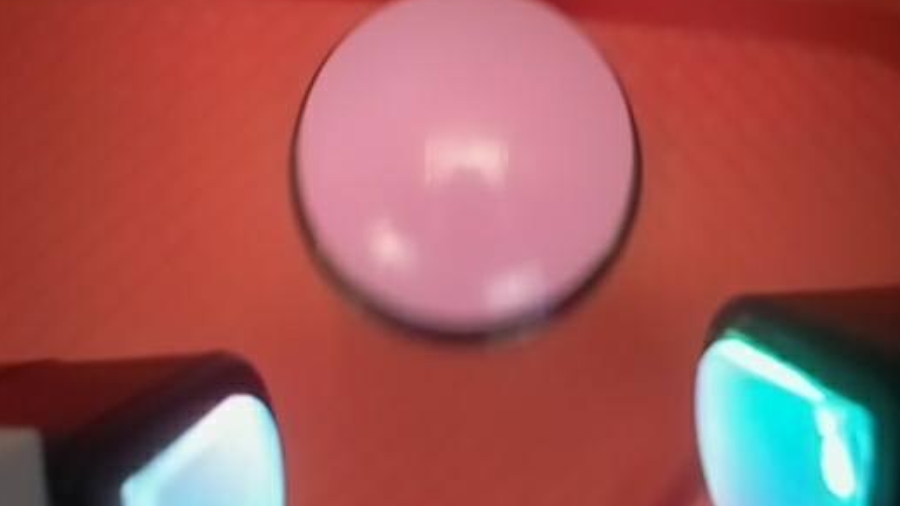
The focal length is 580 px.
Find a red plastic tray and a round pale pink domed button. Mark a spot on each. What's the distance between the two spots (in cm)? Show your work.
Red plastic tray: pixel (838, 134), depth ≈ 15.8 cm
Round pale pink domed button: pixel (465, 157), depth ≈ 11.8 cm
Gap across the image ≈ 10.3 cm
Depth gap = 15.8 - 11.8 = 4.0 cm
Straight-line distance = sqrt(gap across the image^2 + depth gap^2) = sqrt(10.3^2 + 4.0^2) = 11.0 cm
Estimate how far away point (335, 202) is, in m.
0.12
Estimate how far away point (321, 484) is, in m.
0.14
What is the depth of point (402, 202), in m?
0.12
